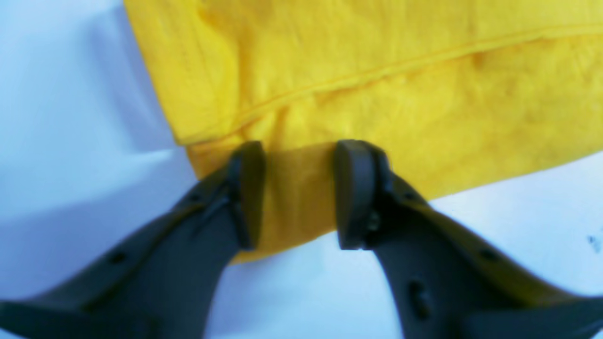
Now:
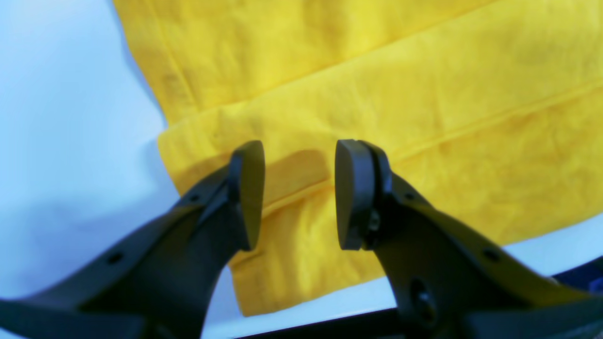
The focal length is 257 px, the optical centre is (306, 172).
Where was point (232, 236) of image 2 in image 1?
on the gripper
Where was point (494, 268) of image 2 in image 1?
on the gripper
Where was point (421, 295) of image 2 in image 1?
on the gripper
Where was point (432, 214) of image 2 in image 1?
on the gripper
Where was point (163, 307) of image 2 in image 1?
on the gripper
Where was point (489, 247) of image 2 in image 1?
on the gripper
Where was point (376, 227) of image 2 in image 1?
on the gripper
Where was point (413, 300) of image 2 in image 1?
on the gripper
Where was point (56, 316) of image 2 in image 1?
on the gripper
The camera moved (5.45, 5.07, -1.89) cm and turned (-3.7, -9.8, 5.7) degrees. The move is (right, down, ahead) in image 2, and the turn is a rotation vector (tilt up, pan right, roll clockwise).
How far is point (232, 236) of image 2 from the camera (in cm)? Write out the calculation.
In image 1: it moves with the camera, so can't triangulate
Depth ≈ 9.4 cm
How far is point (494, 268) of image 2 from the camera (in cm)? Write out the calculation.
In image 1: it moves with the camera, so can't triangulate
Depth ≈ 5.4 cm
